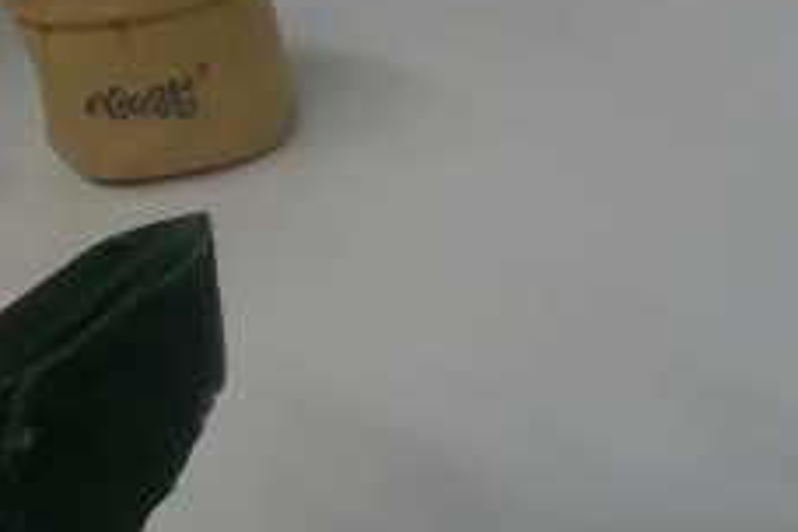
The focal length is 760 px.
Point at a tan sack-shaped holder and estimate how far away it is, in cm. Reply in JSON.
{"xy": [145, 19], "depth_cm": 22.0}
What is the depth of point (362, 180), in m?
0.250
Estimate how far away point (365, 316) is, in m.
0.204
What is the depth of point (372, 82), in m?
0.297
